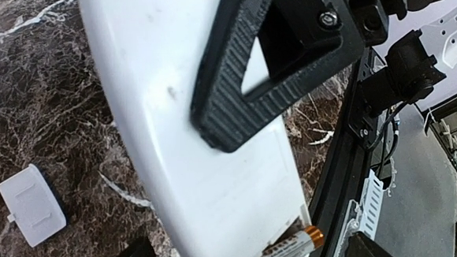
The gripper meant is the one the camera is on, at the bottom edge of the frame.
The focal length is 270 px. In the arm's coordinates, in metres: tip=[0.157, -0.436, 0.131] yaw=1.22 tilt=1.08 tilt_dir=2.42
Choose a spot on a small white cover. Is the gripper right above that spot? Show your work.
Small white cover: pixel (30, 201)
Spot straight below the gripper: (252, 250)
Offset right in the image ≈ -0.101 m
Offset up in the image ≈ 0.015 m
Image right, in the arm's axes = (cos(yaw), sin(yaw)) = (cos(1.22), sin(1.22)) = (0.344, 0.939)
Image up, in the arm's axes = (-sin(yaw), cos(yaw)) = (-0.939, 0.344)
Move = offset right × image right + offset up × image up = -0.101 × (0.344, 0.939) + 0.015 × (-0.939, 0.344) = (-0.049, -0.090) m
Target = tip + move = (0.157, -0.436) + (-0.049, -0.090) = (0.108, -0.526) m
Distance to move = √((-0.049)² + (-0.090)²) = 0.102 m
Lined up (within 0.02 m)? 0.102 ≥ 0.02, so no
